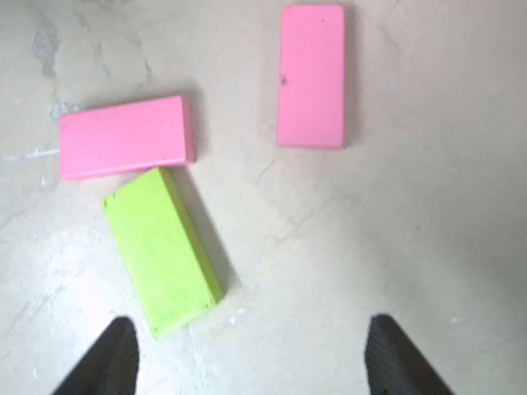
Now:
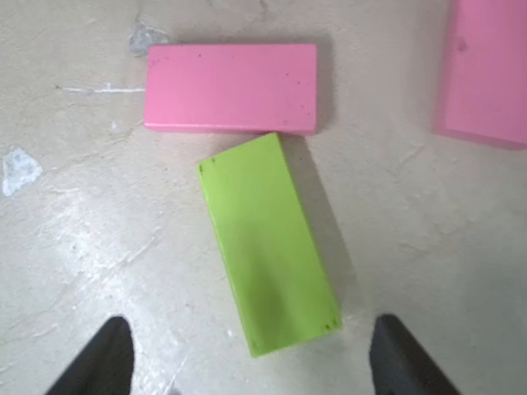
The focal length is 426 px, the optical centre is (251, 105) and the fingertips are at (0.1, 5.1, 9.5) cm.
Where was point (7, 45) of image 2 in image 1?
out of view
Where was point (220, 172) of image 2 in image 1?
[120, 204]
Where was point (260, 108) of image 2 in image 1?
[146, 149]
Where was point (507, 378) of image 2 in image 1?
[351, 323]
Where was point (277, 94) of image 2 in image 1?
[157, 137]
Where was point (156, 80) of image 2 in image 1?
[67, 141]
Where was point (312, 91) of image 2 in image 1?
[181, 131]
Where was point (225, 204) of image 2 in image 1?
[126, 228]
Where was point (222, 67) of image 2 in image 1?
[116, 123]
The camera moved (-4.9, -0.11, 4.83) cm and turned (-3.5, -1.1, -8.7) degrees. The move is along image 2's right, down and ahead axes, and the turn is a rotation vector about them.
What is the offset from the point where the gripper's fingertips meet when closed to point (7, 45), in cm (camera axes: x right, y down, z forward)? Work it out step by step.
Same point in image 1: out of view, so can't triangulate
Depth by eye ≈ 17.9 cm
Right of the camera ≈ -10.3 cm
Down from the camera ≈ -2.3 cm
Offset = (right, down, depth) − fingertips = (-10.3, -2.3, 17.9) − (0.1, 5.1, 9.5) = (-10.4, -7.4, 8.4) cm
Would the fingertips close on that exact spot? no
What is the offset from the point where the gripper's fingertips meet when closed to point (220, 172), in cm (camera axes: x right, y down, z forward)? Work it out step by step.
Same point in image 1: (120, 204)
Lens distortion: small
With the camera's turn undone = (120, 204) rotated by (3.5, 1.1, 8.7) degrees = (119, 157)
Parallax in x = 119 − 220 = -101 px
Pixels from centre = 119 − 251 = -132 px
Depth = (focal length × move right − pixels from centre × move ahead) ÷ parallax = (426 × (-4.9) − (-132) × 4.83) ÷ (-101) = (-2087.4 − (-637.56)) ÷ (-101) = -1449.84 ÷ (-101) = 14.4 cm
Right of the camera ≈ -1.1 cm
Down from the camera ≈ 2.1 cm
Offset = (right, down, depth) − fingertips = (-1.1, 2.1, 14.4) − (0.1, 5.1, 9.5) = (-1.2, -3.0, 4.9) cm
Would the fingertips close on that exact spot? no
